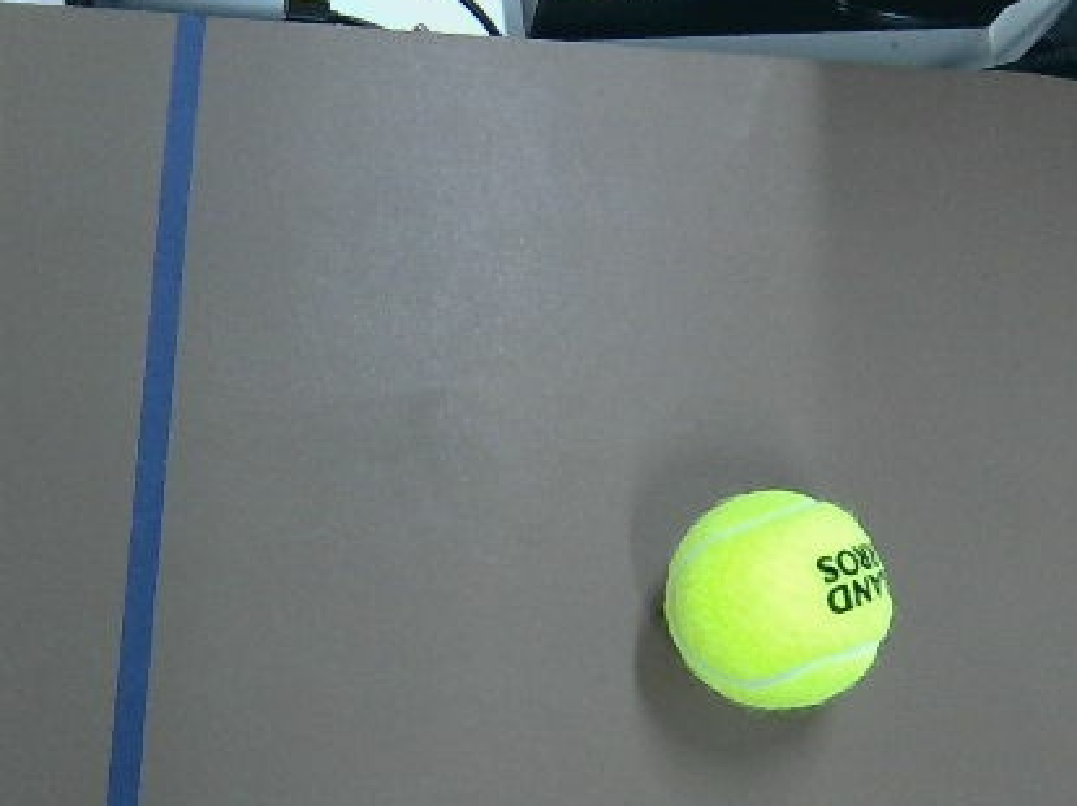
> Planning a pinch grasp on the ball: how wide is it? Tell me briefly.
About 66 mm.
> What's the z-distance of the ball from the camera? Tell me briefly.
Around 350 mm.
